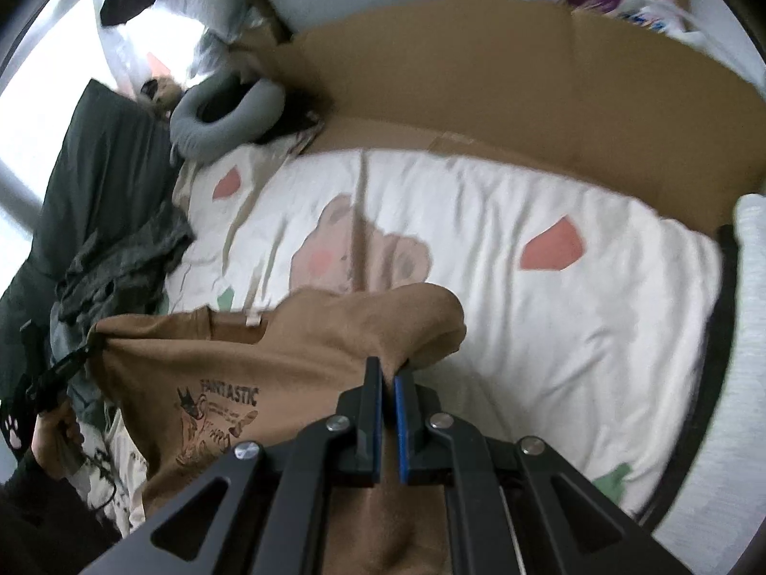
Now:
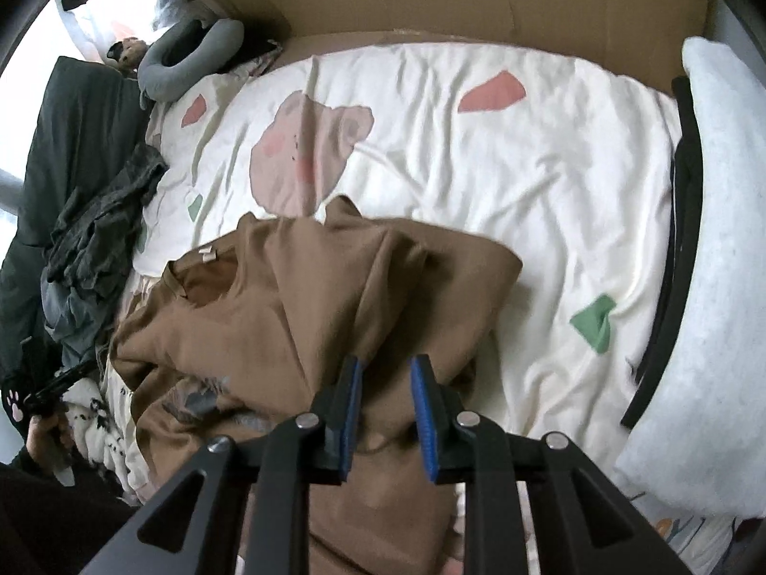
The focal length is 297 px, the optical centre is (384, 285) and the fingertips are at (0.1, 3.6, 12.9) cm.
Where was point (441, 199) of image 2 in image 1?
[497, 374]
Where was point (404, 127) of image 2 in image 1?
[464, 277]
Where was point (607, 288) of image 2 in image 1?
[626, 458]
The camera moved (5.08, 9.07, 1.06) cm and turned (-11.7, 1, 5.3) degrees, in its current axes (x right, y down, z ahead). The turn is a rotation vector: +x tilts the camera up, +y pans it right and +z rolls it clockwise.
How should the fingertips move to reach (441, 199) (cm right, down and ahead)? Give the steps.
In image 1: (497, 374)
Lens distortion: too large to triangulate
Estimated depth ≈ 24.1 cm
Right of the camera ≈ 4.8 cm
Down from the camera ≈ -7.2 cm
Offset = (right, down, depth) − fingertips = (4.8, -7.2, 24.1) − (0.1, 3.6, 12.9) = (4.7, -10.8, 11.2) cm
If I closed now, would that point be between the fingertips? no
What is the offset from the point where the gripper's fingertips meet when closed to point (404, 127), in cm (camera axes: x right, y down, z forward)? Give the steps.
In image 1: (464, 277)
Lens distortion: too large to triangulate
Estimated depth ≈ 27.4 cm
Right of the camera ≈ 2.1 cm
Down from the camera ≈ -16.3 cm
Offset = (right, down, depth) − fingertips = (2.1, -16.3, 27.4) − (0.1, 3.6, 12.9) = (2.0, -19.9, 14.5) cm
If I closed now, would that point be between the fingertips? no
